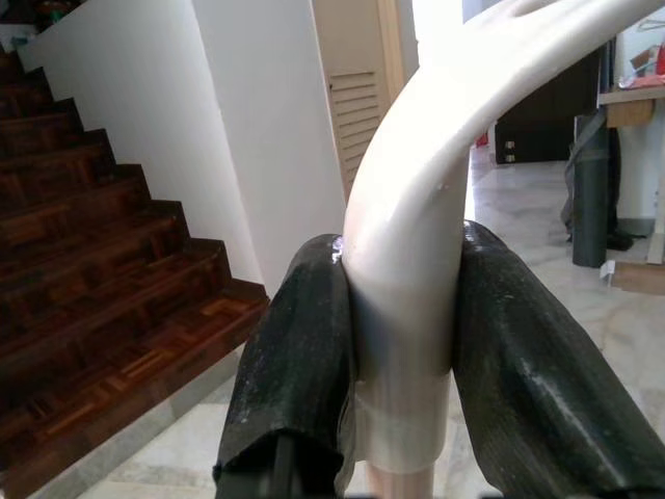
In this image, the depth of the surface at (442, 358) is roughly 8.0 centimeters.
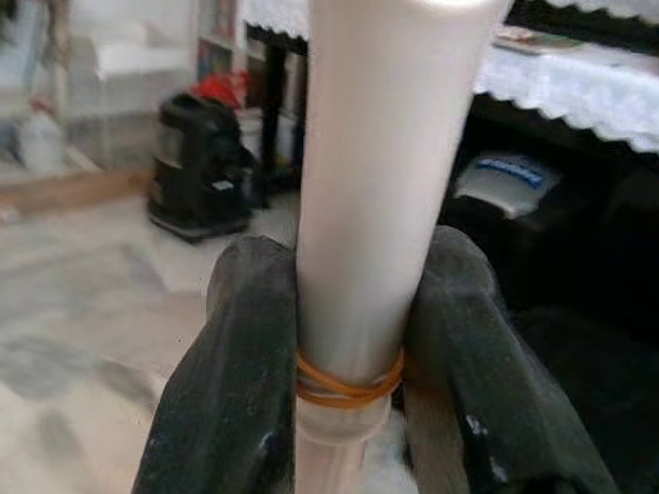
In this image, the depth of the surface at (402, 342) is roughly 9.1 centimeters.
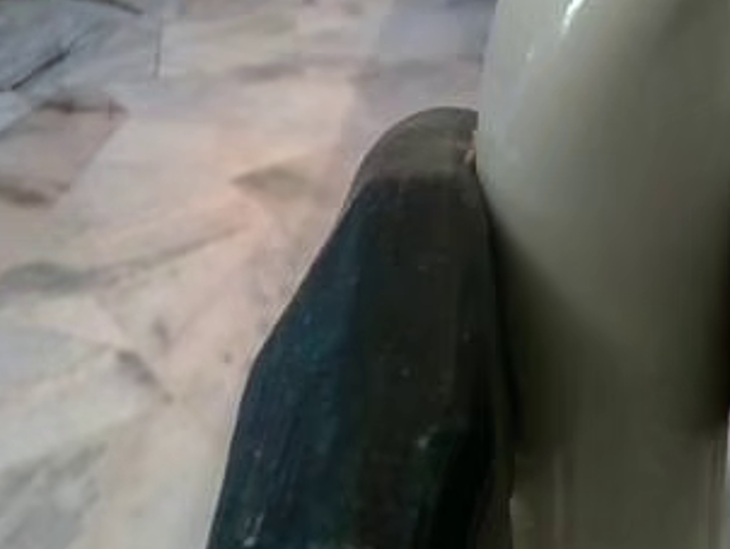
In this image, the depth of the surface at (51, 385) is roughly 122.8 centimeters.
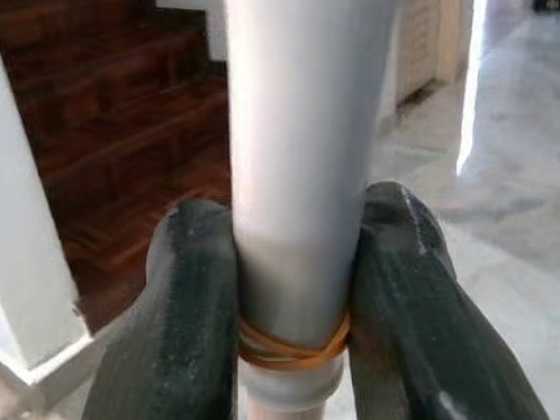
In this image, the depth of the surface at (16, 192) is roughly 87.5 centimeters.
